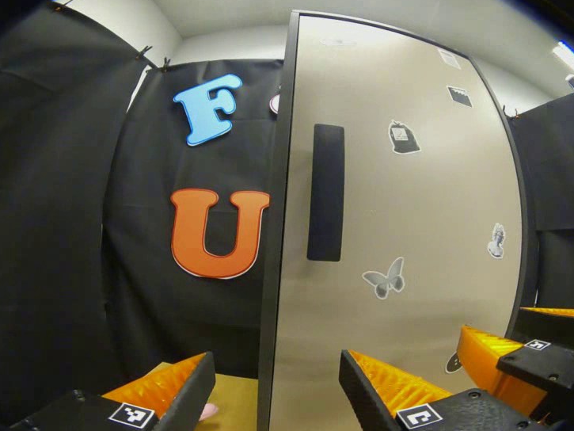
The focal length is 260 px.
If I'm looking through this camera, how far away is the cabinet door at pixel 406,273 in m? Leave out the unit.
0.236
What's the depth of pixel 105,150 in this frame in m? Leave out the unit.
0.652
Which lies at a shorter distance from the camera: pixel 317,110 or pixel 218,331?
pixel 317,110
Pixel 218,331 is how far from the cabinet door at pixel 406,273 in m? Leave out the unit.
0.577
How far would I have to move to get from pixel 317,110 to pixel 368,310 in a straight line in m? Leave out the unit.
0.250
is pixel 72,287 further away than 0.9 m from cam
nope
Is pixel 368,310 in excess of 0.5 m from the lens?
nope
